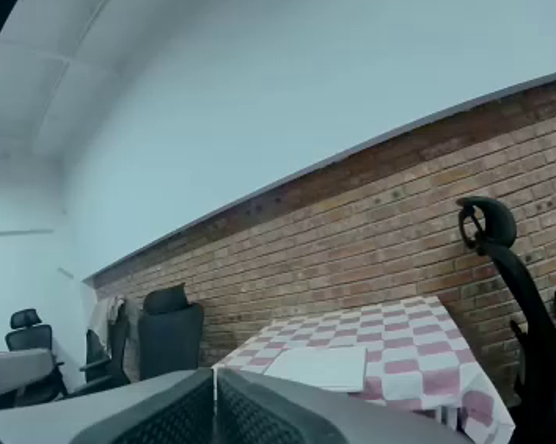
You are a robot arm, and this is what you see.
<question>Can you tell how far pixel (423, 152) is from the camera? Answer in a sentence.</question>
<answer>Along the camera's viewing axis, pixel (423, 152) is 100.5 centimeters out.</answer>
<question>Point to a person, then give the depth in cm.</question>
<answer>This image doesn't seem to have a person in it.</answer>
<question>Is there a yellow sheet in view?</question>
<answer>No</answer>
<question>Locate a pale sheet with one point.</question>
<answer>(321, 367)</answer>
